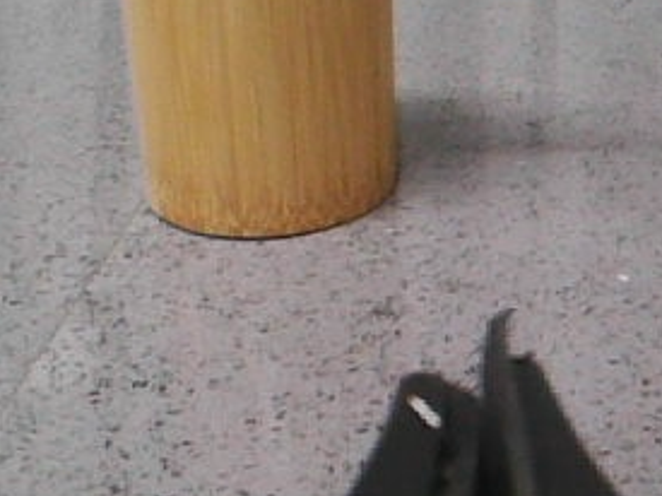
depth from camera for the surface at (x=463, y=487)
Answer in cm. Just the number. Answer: 9.1
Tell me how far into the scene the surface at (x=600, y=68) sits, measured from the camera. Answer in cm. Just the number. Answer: 46.7
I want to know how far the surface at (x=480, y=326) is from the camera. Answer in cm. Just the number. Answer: 30.5
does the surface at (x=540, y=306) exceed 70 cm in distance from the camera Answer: no
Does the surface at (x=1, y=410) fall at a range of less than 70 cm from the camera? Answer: yes
